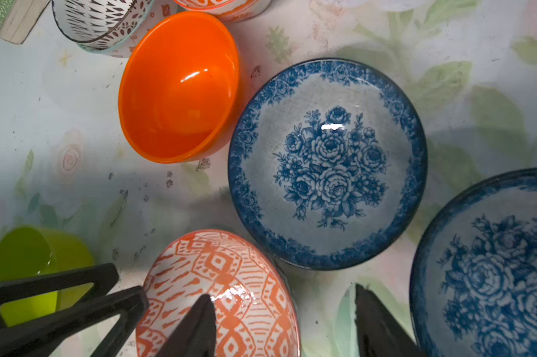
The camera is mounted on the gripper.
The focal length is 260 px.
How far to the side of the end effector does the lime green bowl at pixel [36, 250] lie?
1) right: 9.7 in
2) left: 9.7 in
2)
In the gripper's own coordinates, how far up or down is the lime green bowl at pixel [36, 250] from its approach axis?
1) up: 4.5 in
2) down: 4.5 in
2)
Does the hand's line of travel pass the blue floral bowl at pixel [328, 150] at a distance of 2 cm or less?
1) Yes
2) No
2)
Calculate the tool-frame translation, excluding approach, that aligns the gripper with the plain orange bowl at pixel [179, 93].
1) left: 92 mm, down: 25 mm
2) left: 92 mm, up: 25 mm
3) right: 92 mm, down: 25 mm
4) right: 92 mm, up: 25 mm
2)
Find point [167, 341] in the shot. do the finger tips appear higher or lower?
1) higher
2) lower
1)
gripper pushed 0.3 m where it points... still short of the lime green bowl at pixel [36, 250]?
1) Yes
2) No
2)
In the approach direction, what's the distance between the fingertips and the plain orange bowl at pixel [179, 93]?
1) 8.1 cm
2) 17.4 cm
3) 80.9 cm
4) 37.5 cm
2)
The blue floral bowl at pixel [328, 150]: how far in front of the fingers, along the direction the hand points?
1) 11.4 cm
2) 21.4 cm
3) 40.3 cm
1)
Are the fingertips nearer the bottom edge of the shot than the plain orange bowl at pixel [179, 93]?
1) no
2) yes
2)
